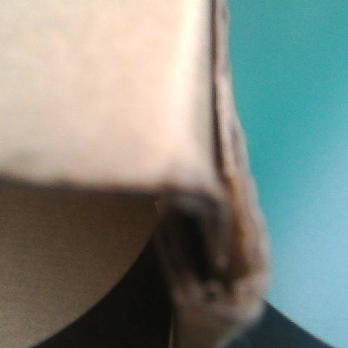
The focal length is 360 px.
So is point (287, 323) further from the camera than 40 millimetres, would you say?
Yes.
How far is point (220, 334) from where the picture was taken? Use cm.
About 6.6 centimetres.
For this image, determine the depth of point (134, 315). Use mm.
About 71 millimetres.
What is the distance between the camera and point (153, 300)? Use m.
About 0.077 metres.
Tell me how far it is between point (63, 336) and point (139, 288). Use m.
About 0.022 metres.
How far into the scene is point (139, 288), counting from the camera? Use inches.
About 3.2 inches.
